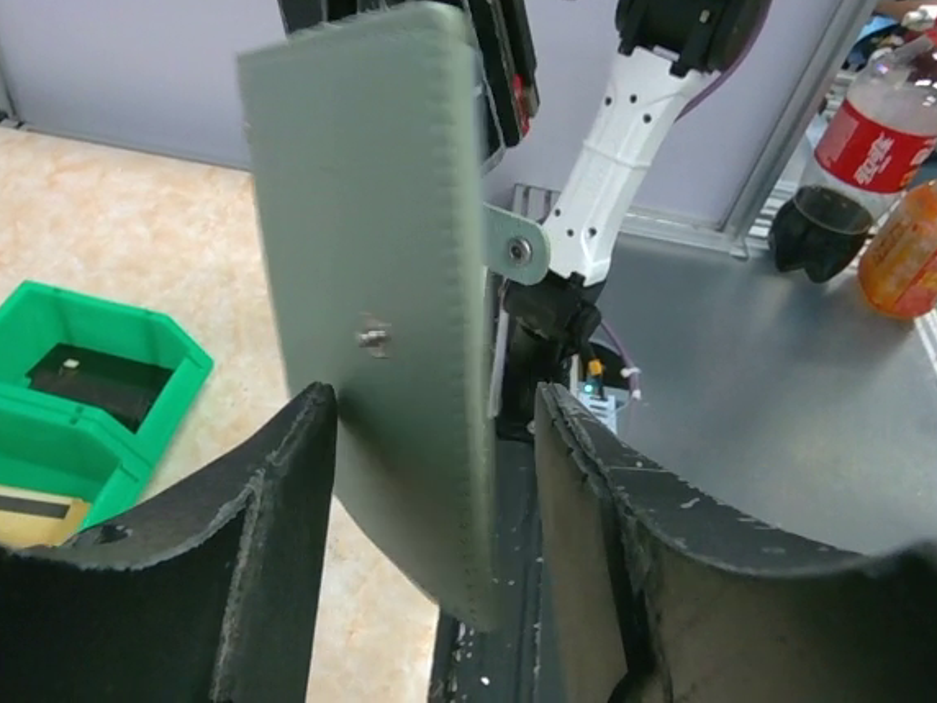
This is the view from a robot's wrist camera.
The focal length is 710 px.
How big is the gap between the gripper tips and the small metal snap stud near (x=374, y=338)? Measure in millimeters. 22 mm
